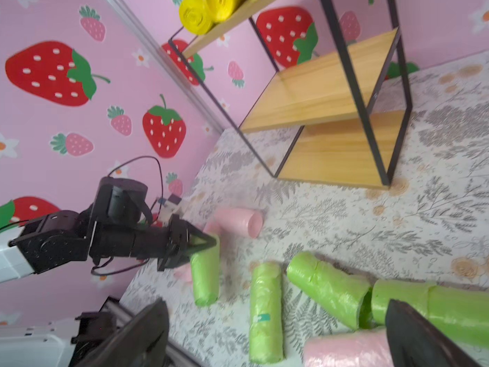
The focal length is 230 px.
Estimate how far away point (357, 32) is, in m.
0.604
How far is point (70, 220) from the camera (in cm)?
33.9
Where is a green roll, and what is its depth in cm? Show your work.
Pixel: (204, 274)
Opposite edges: (190, 271), (220, 270)
Apparent size = √((220 - 190)² + (271 - 270)²) = 30 px
Physical size ≈ 5.6 cm
Distance = focal length × physical size / apparent size = 230 × 5.6 / 30 = 42.9 cm
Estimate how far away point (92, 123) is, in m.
0.719
